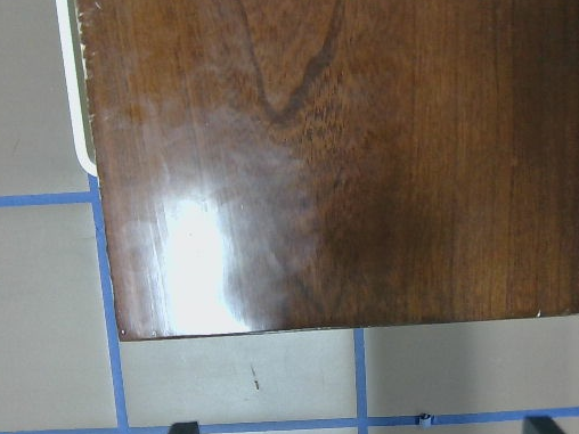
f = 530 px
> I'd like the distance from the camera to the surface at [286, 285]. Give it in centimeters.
Its depth is about 28.6 cm.
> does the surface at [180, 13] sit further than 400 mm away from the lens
No.
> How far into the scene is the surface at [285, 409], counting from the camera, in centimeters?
It's about 51.9 cm away.
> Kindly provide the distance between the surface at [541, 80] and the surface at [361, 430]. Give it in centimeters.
It comes to 38.1 cm.
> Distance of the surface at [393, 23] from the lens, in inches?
I'd say 10.6 in.
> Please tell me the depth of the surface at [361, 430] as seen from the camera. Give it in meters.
The surface at [361, 430] sits about 0.516 m away.
